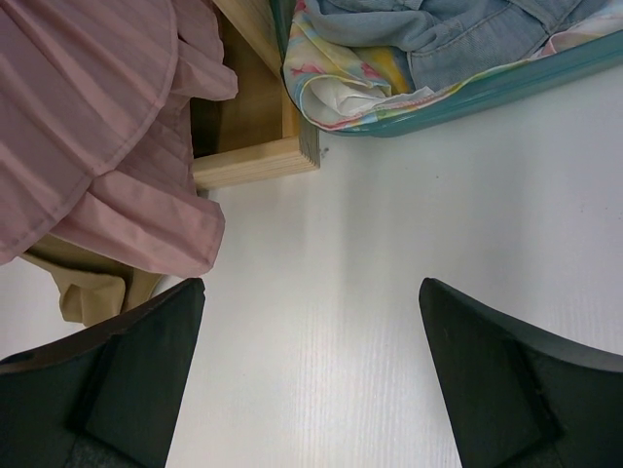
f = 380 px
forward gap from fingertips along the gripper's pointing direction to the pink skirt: 3.6 inches
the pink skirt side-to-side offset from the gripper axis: 3.9 inches left
